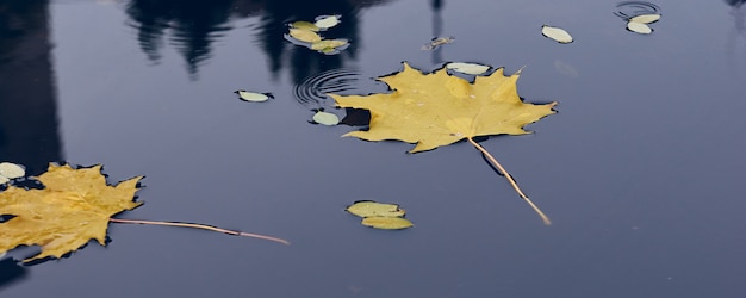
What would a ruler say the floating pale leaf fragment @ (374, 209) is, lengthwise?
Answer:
3.6 cm, roughly.
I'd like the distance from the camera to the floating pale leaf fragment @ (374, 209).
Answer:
It's 84.4 cm away.
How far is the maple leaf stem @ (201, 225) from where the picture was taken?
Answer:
About 83.9 cm from the camera.
